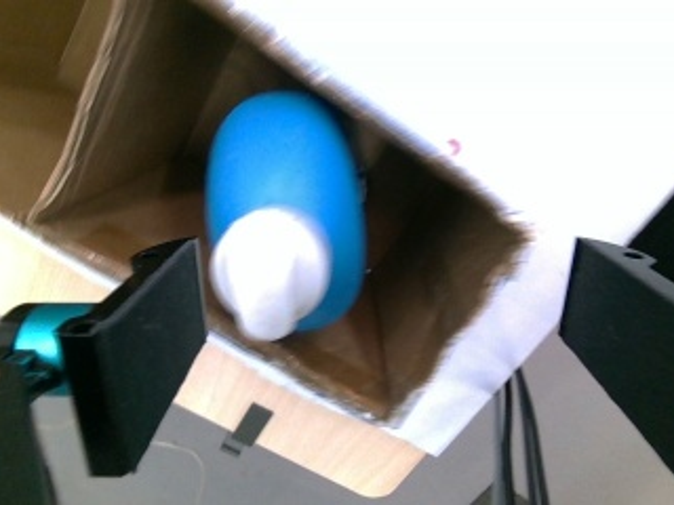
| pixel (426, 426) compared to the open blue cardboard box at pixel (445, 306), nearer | open blue cardboard box at pixel (445, 306) |
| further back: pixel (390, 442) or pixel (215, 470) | pixel (215, 470) |
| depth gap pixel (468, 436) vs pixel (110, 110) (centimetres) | 100.1 |
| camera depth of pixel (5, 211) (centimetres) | 15.6 |
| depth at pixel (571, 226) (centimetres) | 32.2 |
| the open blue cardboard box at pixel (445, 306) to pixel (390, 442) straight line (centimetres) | 25.3 |
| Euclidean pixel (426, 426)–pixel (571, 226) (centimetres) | 20.0 |
